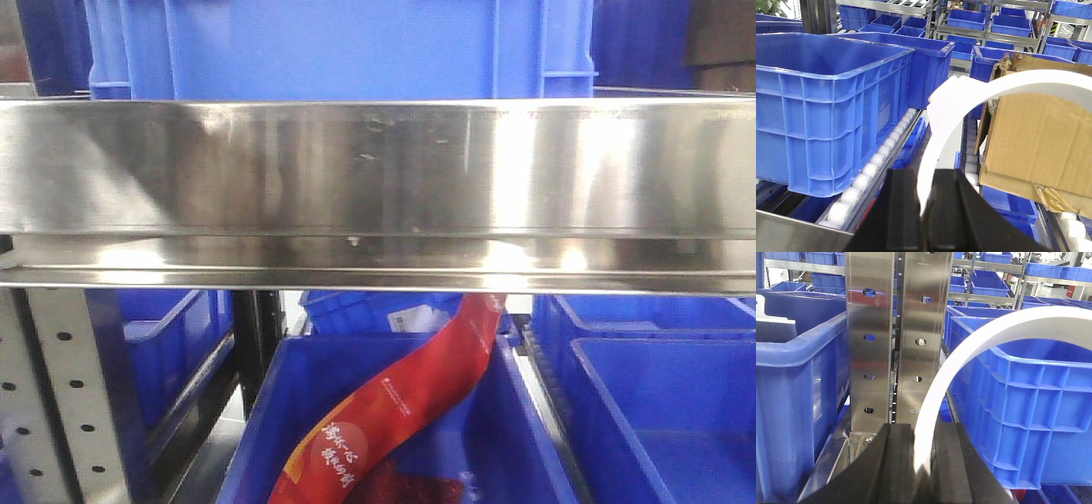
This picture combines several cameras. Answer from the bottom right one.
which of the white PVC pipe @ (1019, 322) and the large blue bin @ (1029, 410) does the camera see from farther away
the large blue bin

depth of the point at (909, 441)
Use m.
0.097 meters

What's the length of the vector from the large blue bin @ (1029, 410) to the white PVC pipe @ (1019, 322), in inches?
8.9 inches

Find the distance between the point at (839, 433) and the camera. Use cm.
37.8 centimeters

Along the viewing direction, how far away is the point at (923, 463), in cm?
9.3 centimeters

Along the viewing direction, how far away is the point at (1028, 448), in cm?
33.4 centimeters

